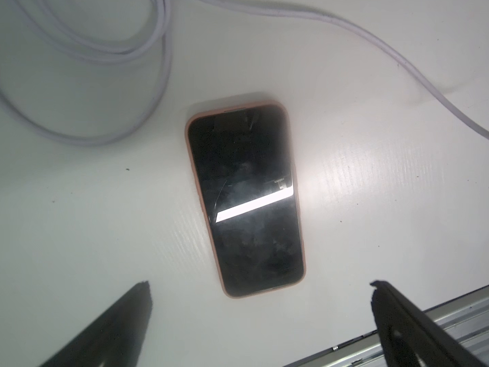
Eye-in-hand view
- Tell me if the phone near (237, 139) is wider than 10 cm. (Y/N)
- N.
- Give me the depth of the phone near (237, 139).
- Its depth is about 16.3 cm.
